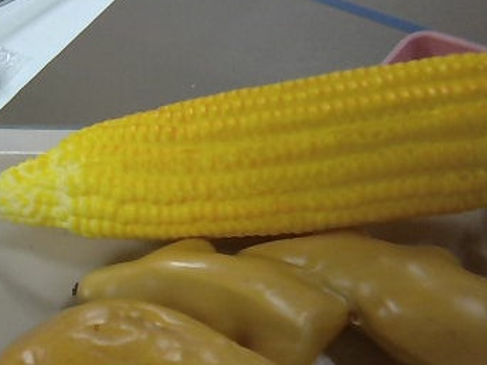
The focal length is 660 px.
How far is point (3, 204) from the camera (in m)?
0.21
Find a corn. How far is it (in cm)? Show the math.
Position in the image: (450, 133)
Endpoints: (288, 81), (308, 231)
Apparent size = sqrt((308 - 288)^2 + (231 - 81)^2) = 151 px
Actual size: about 4.4 cm
Depth = focal length * actual size / apparent size = 660 * 4.4 / 151 = 19.2 cm
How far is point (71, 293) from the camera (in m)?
0.21
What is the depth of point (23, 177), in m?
0.21
